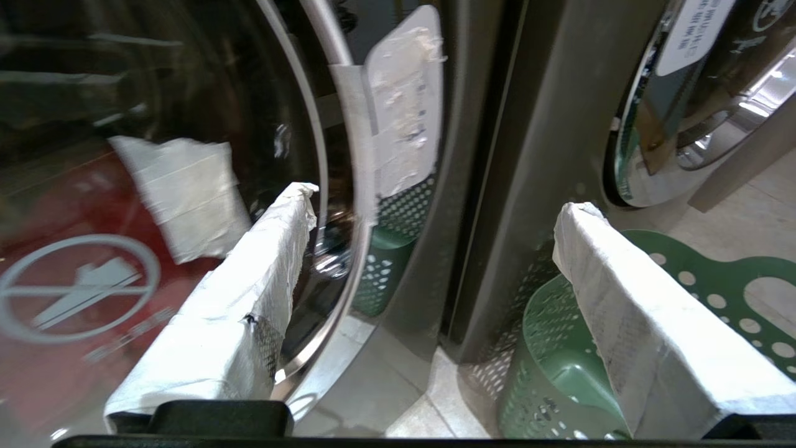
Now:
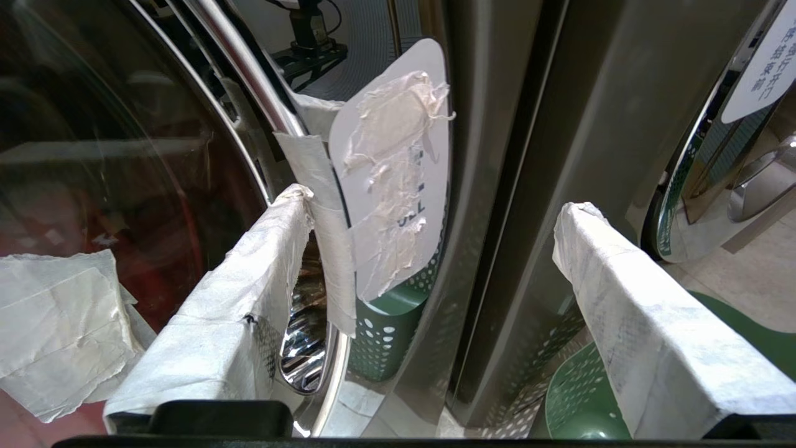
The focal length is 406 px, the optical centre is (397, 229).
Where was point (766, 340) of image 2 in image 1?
[709, 270]
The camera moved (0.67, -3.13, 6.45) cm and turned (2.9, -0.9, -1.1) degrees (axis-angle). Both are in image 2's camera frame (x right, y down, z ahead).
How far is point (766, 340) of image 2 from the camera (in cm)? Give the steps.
In image 1: (709, 270)
Lens distortion: small
Corrected for the turn = (709, 270) rotated by (-2.9, 0.9, 1.1) degrees = (720, 298)
Parallax in x = 720 - 766 = -46 px
Pixels from centre = 720 - 397 = 323 px
Depth = (focal length * move right - pixels from centre * move ahead) / parallax = (406 * 0.67 - 323 * 6.45) / (-46) = (272.02 - 2083.35) / (-46) = -1811.33 / (-46) = 39.4 cm
